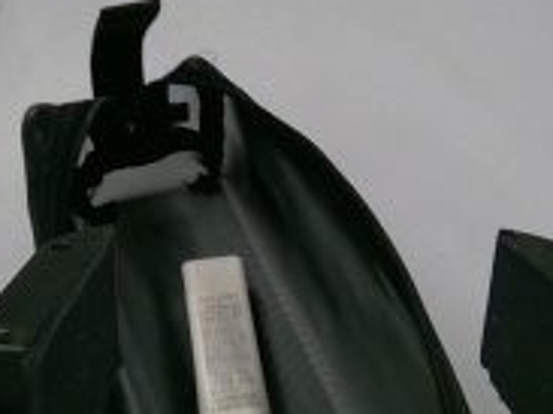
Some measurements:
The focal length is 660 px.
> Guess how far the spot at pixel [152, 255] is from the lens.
0.237 metres.
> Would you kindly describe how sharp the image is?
Blurry and low resolution
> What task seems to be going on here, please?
Putting an item into or taking it out of a pouch
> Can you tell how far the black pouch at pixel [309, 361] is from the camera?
0.214 metres.
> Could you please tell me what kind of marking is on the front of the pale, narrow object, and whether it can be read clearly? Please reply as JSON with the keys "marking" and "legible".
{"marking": "faint lines of printed text", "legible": false}
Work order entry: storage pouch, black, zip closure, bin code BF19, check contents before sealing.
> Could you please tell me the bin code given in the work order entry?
BF19
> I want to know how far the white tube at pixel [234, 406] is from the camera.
0.186 metres.
